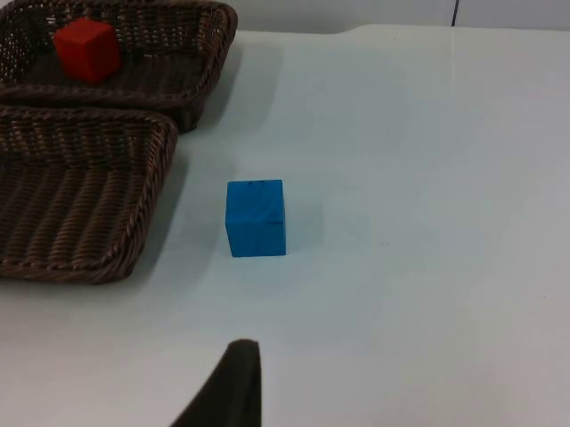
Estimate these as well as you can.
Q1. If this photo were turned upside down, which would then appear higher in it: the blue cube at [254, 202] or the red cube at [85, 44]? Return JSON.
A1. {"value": "the blue cube"}

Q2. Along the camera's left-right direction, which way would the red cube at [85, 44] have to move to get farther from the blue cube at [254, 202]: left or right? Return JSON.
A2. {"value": "left"}

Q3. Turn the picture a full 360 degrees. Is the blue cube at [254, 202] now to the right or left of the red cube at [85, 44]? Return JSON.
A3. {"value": "right"}

